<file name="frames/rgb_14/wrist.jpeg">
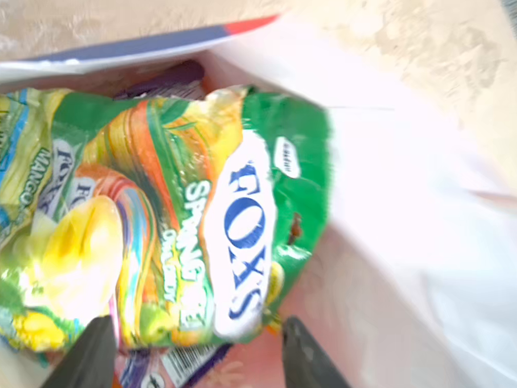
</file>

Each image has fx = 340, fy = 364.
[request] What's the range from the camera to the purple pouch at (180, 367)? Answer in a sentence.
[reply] From the lens, the purple pouch at (180, 367) is about 182 mm away.
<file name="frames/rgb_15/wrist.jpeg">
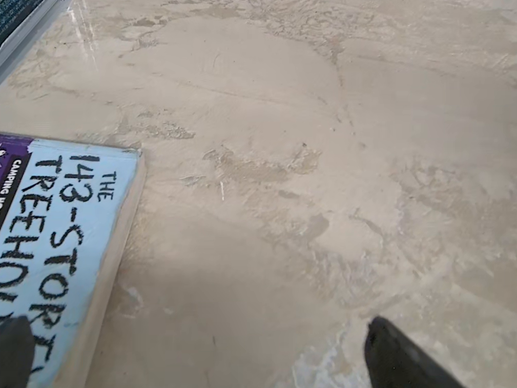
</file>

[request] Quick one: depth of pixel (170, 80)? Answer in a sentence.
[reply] The z-distance from the camera to pixel (170, 80) is 249 mm.
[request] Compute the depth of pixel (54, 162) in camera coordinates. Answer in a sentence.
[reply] The z-distance from the camera to pixel (54, 162) is 175 mm.
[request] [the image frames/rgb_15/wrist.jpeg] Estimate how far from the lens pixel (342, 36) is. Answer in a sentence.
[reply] Measured from the camera, pixel (342, 36) is 301 mm away.
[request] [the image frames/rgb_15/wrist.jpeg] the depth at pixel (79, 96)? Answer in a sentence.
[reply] The camera sees pixel (79, 96) at a depth of 230 mm.
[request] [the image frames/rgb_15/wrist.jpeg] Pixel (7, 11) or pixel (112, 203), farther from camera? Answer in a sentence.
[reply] Comparing pixel (7, 11) with pixel (112, 203), the object at greater depth is pixel (7, 11).
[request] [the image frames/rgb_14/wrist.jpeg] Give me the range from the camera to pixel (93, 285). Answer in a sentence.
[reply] By my estimate, pixel (93, 285) is 127 mm from the camera.
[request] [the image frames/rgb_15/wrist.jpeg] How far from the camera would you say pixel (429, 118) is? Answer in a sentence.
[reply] Pixel (429, 118) is at a depth of 257 mm.
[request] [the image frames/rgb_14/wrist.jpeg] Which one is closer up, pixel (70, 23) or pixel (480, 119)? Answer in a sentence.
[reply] Checking pixel (70, 23) against pixel (480, 119), the one with less depth is pixel (70, 23).
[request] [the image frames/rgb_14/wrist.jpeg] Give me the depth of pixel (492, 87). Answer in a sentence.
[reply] From the lens, pixel (492, 87) is about 473 mm away.
